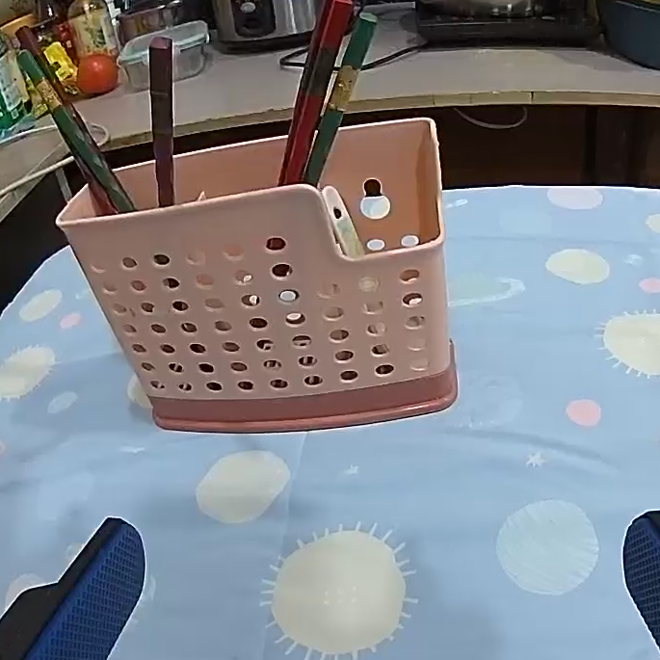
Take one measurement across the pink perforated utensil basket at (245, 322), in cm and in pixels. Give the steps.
True size ≈ 16.0 cm
Edge pixels: (241, 143), (282, 430)
Size in the image = √((282 - 241)² + (430 - 143)²) = 290 px
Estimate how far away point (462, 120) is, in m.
0.750
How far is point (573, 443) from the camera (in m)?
0.303
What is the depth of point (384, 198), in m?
0.310
